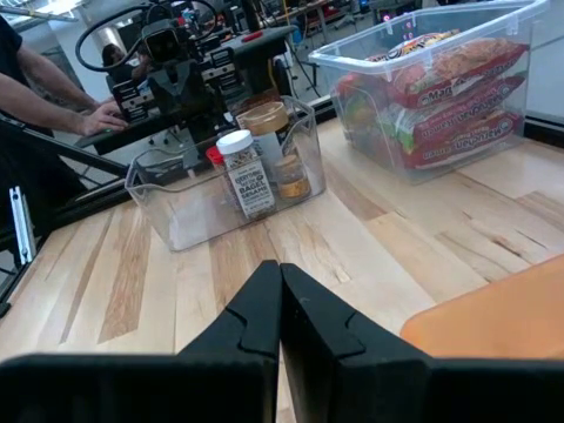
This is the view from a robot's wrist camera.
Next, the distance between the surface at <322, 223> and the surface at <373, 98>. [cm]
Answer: The estimated distance from the surface at <373, 98> to the surface at <322, 223> is 15.7 centimetres.
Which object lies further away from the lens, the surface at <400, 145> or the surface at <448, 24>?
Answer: Between the surface at <400, 145> and the surface at <448, 24>, the one lying at greater depth is the surface at <448, 24>.
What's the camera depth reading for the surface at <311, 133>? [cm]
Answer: The surface at <311, 133> appears at a camera distance of 48.7 centimetres.
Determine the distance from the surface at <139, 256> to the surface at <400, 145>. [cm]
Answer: Measured point to point, the surface at <139, 256> and the surface at <400, 145> are 37.2 centimetres apart.
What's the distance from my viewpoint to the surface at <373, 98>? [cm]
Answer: The camera is separated from the surface at <373, 98> by 45.5 centimetres.
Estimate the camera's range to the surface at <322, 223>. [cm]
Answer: The estimated depth of the surface at <322, 223> from the camera is 45.5 centimetres.
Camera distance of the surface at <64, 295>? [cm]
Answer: As far as I can tell, the surface at <64, 295> is 49.3 centimetres from the camera.
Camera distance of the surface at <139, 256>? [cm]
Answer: The scene depth at the surface at <139, 256> is 52.3 centimetres.
